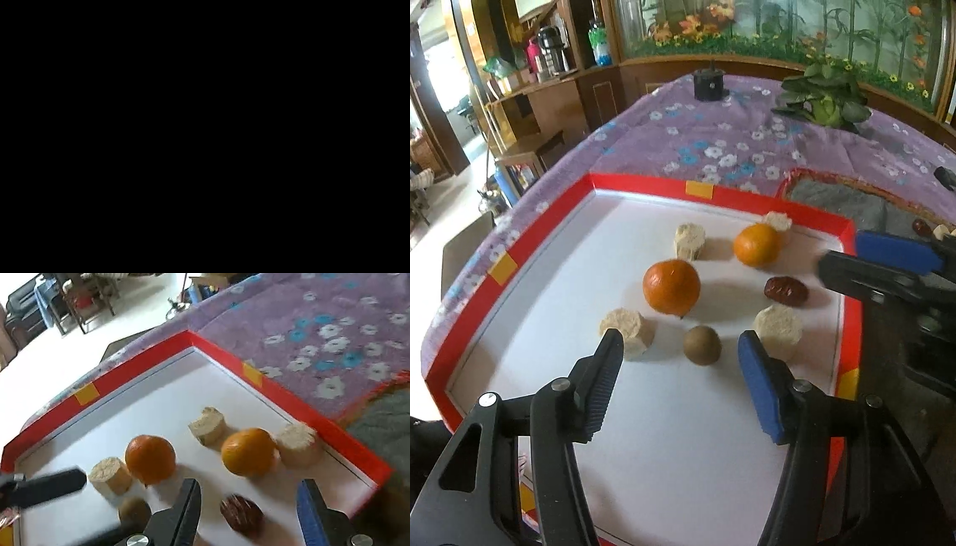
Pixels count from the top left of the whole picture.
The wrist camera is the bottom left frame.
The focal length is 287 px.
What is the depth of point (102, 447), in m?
0.236
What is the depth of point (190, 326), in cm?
36.2
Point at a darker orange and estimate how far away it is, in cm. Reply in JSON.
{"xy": [150, 459], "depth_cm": 17.4}
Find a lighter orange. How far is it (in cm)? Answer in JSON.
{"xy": [249, 451], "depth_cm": 16.7}
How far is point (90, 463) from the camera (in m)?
0.225
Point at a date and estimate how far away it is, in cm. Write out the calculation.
Location: (241, 513)
Edge pixels: (225, 498), (261, 534)
Size in the image = sqrt((261 - 225)^2 + (534 - 498)^2) = 51 px
Physical size: about 2.9 cm
Depth = focal length * physical size / size in the image = 287 * 2.9 / 51 = 16.3 cm
